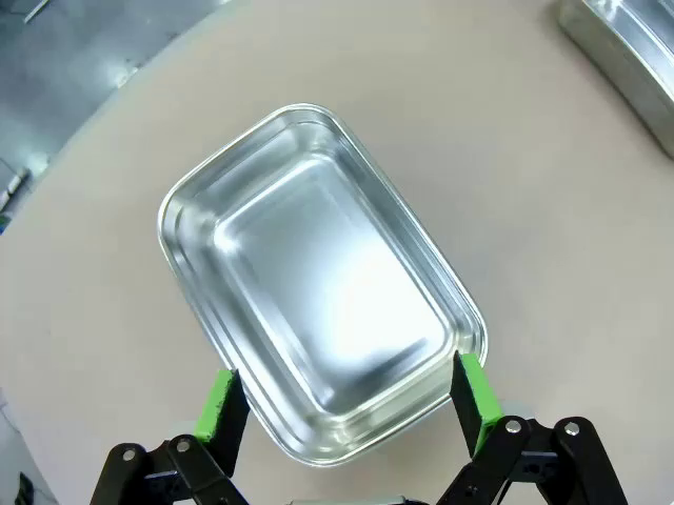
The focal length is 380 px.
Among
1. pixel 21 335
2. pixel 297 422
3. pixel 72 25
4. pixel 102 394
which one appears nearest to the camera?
pixel 297 422

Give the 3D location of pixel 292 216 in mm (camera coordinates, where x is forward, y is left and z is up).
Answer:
(259, 31, 29)

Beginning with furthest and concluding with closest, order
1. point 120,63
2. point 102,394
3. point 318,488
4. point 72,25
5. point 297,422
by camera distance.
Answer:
point 72,25, point 120,63, point 102,394, point 318,488, point 297,422

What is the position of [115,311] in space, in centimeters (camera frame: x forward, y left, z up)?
(27.1, 17.9, -4.3)

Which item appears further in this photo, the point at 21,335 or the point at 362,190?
the point at 21,335

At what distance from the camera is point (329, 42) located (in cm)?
27.5

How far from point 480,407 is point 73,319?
1.067 ft

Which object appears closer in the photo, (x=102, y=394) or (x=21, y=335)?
(x=102, y=394)

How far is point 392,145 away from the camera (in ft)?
0.84

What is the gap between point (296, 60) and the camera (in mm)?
276

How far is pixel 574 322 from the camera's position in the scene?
0.23 metres

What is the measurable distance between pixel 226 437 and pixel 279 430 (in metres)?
0.09

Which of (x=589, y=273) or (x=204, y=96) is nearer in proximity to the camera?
(x=589, y=273)

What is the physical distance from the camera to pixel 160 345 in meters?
0.26

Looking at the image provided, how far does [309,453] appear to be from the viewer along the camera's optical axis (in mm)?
189

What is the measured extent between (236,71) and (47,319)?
0.927 ft

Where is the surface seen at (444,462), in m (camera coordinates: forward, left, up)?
(0.226, -0.073, -0.138)

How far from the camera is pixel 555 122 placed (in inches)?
9.56

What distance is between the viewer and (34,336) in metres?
0.28

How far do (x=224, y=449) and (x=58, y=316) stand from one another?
0.28 meters

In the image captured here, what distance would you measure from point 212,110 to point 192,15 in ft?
5.30

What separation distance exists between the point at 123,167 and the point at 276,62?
0.16m

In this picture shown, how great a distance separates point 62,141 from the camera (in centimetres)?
144.1
